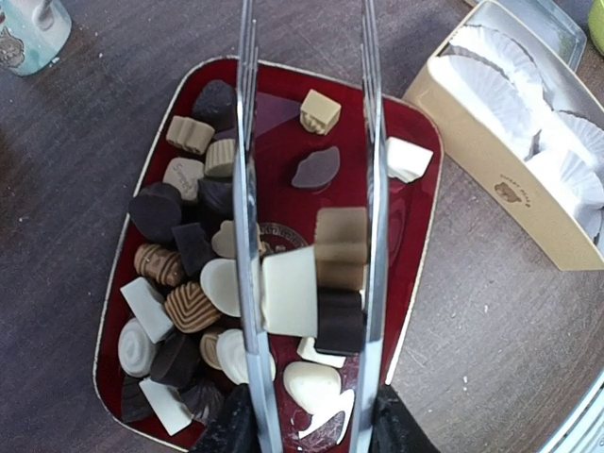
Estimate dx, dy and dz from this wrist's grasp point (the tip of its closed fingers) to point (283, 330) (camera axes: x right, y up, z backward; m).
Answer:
(-0.009, 0.023, -0.002)

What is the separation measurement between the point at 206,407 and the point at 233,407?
0.097m

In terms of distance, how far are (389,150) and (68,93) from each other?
24.7 cm

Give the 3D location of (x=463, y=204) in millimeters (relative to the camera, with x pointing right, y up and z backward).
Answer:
(104, 21, -196)

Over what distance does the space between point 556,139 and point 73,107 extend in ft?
1.273

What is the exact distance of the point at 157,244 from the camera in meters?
0.168

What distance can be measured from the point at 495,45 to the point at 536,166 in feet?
0.341

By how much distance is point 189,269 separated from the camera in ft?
0.496

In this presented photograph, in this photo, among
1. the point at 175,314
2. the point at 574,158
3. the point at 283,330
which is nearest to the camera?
the point at 283,330

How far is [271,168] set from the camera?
0.188m

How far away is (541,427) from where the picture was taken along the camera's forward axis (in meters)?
0.183

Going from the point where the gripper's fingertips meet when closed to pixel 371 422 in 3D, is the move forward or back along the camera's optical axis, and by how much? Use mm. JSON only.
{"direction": "back", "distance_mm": 19}

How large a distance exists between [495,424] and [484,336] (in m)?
0.076

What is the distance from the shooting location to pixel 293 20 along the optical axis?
203 mm

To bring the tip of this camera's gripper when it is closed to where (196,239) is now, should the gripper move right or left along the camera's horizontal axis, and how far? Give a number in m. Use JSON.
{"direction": "left", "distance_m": 0.059}

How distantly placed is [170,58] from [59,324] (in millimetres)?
208

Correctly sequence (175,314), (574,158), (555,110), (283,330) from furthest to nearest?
(555,110), (574,158), (175,314), (283,330)

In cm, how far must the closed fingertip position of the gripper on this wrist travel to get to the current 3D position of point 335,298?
3.4

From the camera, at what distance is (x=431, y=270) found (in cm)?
19.0

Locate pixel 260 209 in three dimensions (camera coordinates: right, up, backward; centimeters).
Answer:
(-2.9, 1.5, -18.5)

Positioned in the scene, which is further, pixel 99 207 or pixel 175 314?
pixel 99 207

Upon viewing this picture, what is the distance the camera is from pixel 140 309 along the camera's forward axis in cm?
15.4

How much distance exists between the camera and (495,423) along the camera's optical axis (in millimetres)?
182

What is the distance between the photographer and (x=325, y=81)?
0.177 m

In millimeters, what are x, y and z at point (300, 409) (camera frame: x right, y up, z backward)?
(-6, -105, -173)

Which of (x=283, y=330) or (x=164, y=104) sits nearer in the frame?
(x=283, y=330)

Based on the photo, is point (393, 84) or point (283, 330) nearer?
point (283, 330)
